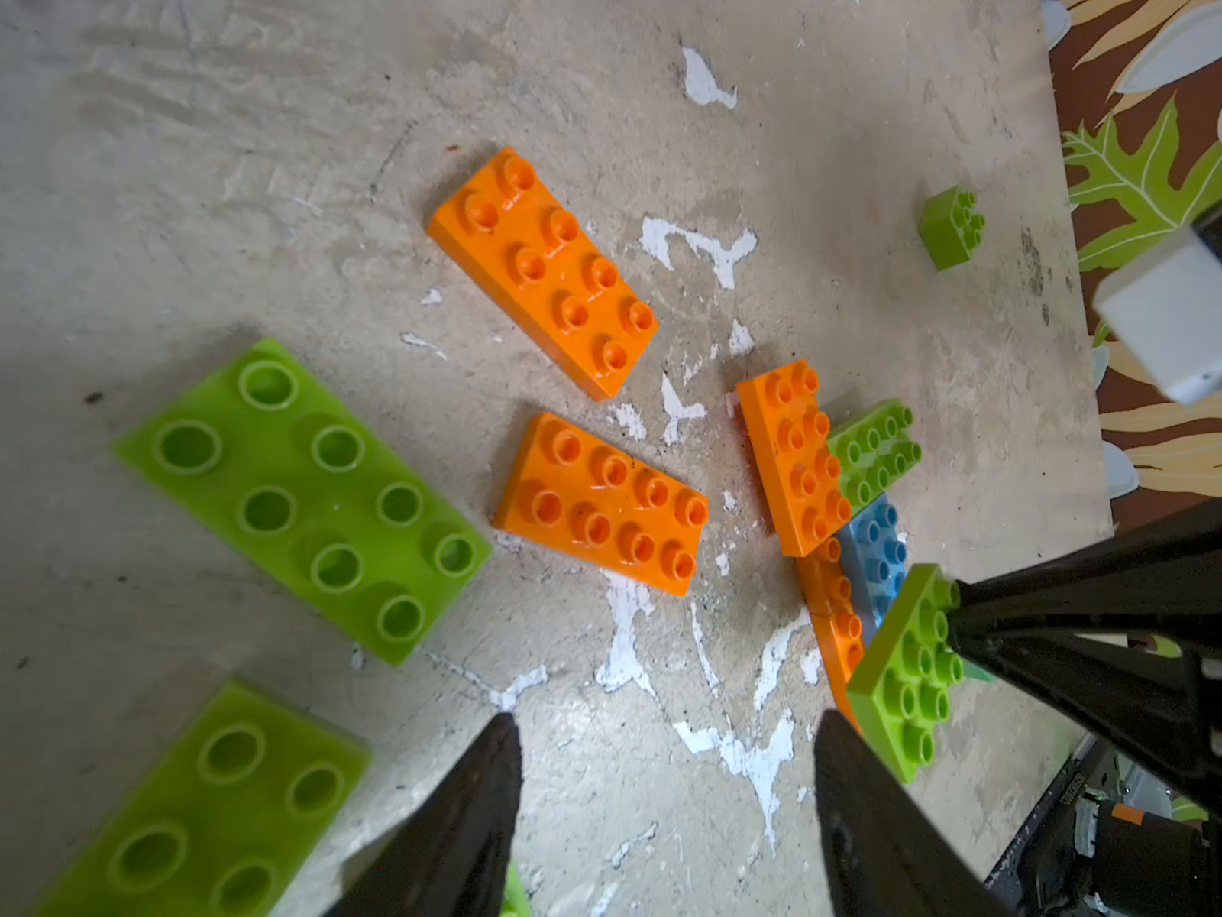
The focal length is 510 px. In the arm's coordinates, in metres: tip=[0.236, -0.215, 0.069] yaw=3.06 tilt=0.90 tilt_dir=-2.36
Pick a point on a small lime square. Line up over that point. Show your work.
Small lime square: at (953, 226)
Going straight down, the gripper lands at: (537, 678)
Gap right in the image ≈ 0.237 m
Gap up in the image ≈ 0.204 m
Image right, in the arm's axes = (cos(yaw), sin(yaw)) = (cos(3.06), sin(3.06)) = (-0.997, 0.082)
Image up, in the arm's axes = (-sin(yaw), cos(yaw)) = (-0.082, -0.997)
Move = gap right × image right + gap up × image up = 0.237 × (-0.997, 0.082) + 0.204 × (-0.082, -0.997) = (-0.253, -0.184) m
Target = tip + move = (0.236, -0.215) + (-0.253, -0.184) = (-0.017, -0.399) m
Distance to move = √((-0.253)² + (-0.184)²) = 0.313 m
Already lined up (within 0.02 m)? 0.313 ≥ 0.02, so no
